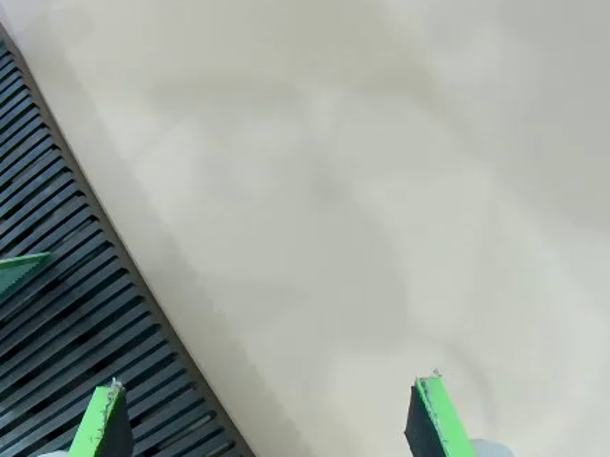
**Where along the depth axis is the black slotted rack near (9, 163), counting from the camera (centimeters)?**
~24.2 centimeters

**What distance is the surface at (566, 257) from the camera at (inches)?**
~9.7 inches

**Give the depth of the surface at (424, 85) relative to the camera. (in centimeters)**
~26.4 centimeters

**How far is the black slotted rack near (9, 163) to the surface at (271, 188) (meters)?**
~0.146 meters

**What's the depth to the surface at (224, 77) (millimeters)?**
~269 millimeters

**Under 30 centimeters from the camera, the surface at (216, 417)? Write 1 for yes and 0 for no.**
1

